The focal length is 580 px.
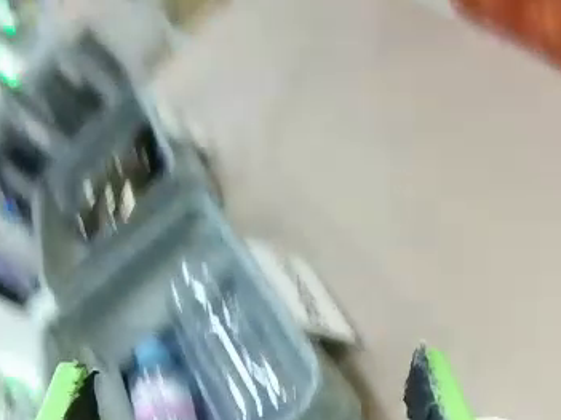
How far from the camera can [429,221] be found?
0.49 metres

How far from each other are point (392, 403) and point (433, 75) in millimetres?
342

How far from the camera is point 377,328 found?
1.525 feet

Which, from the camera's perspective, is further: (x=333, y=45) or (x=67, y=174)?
(x=67, y=174)

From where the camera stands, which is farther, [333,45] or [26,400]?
[26,400]

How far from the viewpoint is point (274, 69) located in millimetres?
770

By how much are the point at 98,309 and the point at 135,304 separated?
40 mm

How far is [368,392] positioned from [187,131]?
46.4 centimetres

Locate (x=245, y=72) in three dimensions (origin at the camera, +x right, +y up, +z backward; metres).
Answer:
(-0.048, 0.195, -0.811)

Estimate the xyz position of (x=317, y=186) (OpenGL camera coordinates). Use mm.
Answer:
(38, 25, -600)

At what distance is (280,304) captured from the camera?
0.43 meters

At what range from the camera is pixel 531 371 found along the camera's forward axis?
14.56 inches

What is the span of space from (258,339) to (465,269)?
0.20 m

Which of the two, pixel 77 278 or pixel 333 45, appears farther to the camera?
pixel 333 45

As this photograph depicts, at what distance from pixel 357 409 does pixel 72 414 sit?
31.6 centimetres

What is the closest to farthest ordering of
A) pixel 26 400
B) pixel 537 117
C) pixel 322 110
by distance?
pixel 537 117, pixel 322 110, pixel 26 400

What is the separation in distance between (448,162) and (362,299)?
0.15 metres

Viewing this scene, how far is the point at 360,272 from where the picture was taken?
50.7 cm

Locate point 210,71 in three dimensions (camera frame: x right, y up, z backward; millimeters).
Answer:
(-106, 213, -870)

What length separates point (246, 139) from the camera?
2.347 feet

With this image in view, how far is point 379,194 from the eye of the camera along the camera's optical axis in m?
0.55

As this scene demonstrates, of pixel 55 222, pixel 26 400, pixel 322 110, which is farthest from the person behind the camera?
pixel 26 400

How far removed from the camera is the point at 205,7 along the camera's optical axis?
9.334 ft
